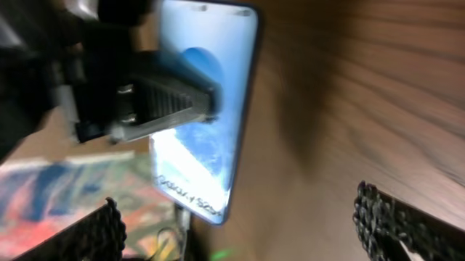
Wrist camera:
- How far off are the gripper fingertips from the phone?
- 10 centimeters
